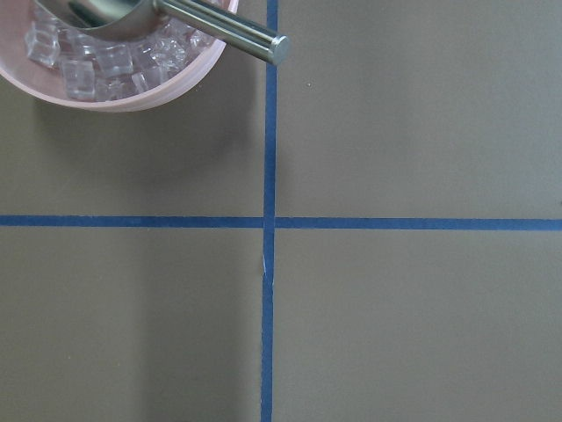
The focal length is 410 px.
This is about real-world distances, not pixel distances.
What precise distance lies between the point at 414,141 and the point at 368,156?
0.044 metres

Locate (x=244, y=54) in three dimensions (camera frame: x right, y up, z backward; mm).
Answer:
(-34, 142, -372)

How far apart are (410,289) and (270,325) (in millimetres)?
128

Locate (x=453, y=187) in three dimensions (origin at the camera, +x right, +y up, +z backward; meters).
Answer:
(0.153, 0.020, -0.363)

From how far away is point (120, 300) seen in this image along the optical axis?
0.367 meters

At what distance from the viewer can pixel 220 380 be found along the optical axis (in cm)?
36.2

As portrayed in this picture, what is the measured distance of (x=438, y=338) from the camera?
0.359 m

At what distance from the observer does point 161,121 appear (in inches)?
14.65

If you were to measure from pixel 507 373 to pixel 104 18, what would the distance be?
425 millimetres

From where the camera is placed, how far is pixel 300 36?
14.65 inches

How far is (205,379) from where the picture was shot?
362mm

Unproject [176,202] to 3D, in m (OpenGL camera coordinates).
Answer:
(-0.096, 0.006, -0.369)

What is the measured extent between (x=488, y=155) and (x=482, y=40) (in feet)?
0.346

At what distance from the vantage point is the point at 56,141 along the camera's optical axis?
374 mm

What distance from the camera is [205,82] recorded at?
1.223ft

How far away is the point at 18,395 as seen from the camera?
0.365 m

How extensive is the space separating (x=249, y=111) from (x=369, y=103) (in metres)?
0.109

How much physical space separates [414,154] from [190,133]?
204 millimetres
